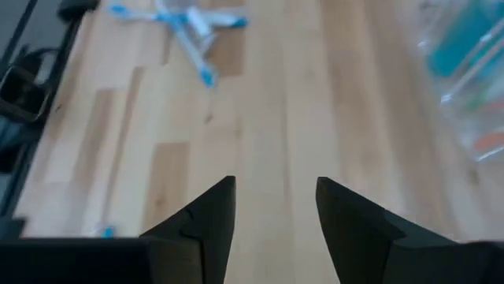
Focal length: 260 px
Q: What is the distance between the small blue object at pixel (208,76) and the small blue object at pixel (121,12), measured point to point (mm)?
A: They're about 166 mm apart.
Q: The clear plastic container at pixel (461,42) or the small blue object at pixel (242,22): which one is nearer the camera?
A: the clear plastic container
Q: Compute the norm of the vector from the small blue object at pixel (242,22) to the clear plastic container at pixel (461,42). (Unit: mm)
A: The distance is about 211 mm.
